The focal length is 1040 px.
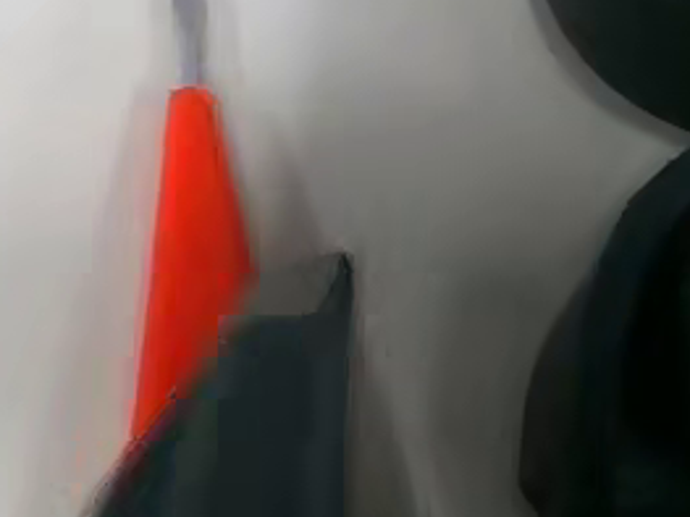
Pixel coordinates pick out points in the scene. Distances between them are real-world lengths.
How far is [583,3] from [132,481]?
3.00 inches

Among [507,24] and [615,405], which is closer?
[615,405]

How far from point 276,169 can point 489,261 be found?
0.083 ft

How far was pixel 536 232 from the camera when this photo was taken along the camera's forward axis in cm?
11.5

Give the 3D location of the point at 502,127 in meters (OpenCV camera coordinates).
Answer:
(0.019, -0.015, 0.121)

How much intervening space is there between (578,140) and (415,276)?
1.11 inches

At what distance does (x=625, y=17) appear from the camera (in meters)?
0.115

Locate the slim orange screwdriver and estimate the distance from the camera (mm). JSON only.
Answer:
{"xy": [192, 216], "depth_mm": 107}

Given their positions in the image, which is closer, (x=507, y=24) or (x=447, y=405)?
(x=447, y=405)

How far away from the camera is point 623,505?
0.306 feet

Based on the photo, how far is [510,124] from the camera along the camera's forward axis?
12.1 centimetres

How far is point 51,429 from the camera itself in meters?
0.100

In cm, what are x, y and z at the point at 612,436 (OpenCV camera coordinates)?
(2.4, 1.6, 9.1)

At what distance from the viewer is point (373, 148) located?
11.7 centimetres

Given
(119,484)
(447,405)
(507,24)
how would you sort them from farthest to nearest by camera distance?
(507,24) > (447,405) > (119,484)

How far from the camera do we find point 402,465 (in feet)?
0.331

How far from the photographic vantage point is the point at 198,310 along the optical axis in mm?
103

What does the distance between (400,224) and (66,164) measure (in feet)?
0.118
